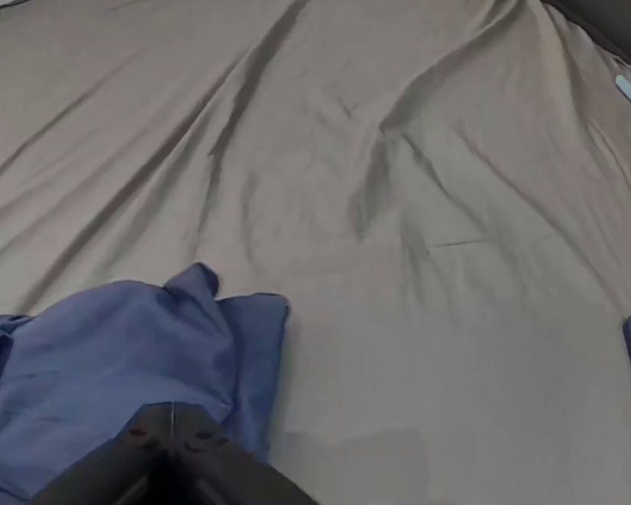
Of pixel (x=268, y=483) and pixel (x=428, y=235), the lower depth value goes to pixel (x=268, y=483).
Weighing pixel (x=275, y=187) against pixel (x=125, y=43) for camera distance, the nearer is pixel (x=275, y=187).
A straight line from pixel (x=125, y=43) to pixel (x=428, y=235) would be 0.62 metres long.
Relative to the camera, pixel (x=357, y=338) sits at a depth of 0.30 metres.
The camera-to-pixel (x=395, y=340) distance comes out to 0.30 metres.
